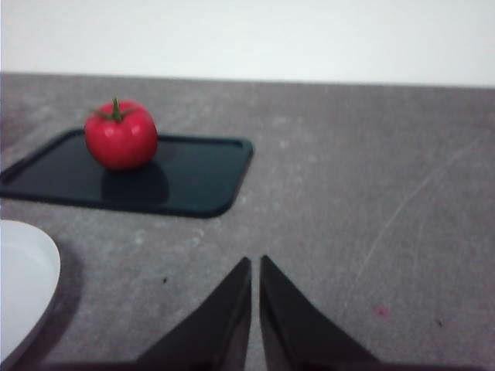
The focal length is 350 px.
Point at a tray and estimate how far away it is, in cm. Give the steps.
Location: (192, 175)
Edges: (12, 164), (242, 179)
Size in pixels = sqrt((242 - 12)^2 + (179 - 164)^2) = 230 px
True size: about 27.4 cm
Depth = focal length * true size / size in pixels = 350 * 27.4 / 230 = 41.7 cm
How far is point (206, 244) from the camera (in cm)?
30.4
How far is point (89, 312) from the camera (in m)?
0.248
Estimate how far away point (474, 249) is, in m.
0.293
